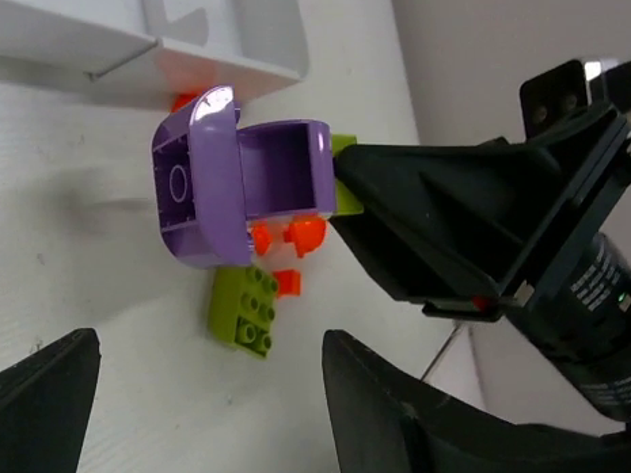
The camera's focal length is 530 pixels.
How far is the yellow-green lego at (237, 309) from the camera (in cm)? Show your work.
True span ~ 3.6 cm
Edge pixels: (210, 307), (274, 313)
Span in the image = sqrt((274 - 210)**2 + (313 - 307)**2) = 64 px
Distance from the camera = focal length * true span / span in the image = 530 * 3.6 / 64 = 29.8 cm
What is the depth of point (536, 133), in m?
0.29
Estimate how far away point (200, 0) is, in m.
0.30
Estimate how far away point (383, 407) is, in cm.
9.3
